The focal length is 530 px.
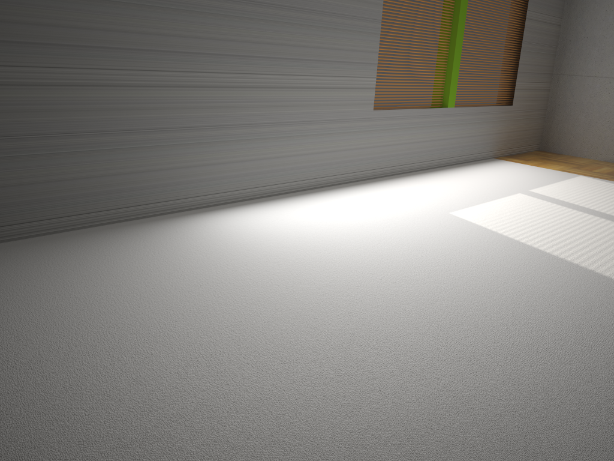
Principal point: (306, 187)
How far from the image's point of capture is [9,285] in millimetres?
2451

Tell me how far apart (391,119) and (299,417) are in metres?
3.81

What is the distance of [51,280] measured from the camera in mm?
2527

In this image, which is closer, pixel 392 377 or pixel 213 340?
pixel 392 377

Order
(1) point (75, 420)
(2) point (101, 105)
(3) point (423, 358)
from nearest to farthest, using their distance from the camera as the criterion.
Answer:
(1) point (75, 420)
(3) point (423, 358)
(2) point (101, 105)

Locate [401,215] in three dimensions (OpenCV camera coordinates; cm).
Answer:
(71, 21, 397)

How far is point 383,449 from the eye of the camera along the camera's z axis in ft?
5.14

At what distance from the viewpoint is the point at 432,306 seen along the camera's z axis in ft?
8.24

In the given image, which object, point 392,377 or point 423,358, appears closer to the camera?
point 392,377

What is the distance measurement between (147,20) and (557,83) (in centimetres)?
613

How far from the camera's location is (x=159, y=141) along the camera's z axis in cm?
348

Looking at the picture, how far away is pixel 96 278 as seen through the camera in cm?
258

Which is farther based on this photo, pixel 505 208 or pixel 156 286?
pixel 505 208

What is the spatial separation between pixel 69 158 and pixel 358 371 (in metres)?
2.13

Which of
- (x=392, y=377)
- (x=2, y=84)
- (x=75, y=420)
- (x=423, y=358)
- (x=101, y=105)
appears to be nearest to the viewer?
(x=75, y=420)

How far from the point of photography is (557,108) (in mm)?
7456

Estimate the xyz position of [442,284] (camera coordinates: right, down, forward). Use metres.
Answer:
(0.71, 0.50, 2.77)

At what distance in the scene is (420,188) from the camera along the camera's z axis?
4886 millimetres

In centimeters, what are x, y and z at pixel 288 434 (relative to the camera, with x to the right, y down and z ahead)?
(-6, 74, 160)

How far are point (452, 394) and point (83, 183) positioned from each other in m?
2.41

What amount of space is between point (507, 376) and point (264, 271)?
51.0 inches

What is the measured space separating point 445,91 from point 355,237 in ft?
9.76

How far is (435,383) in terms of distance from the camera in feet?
6.25
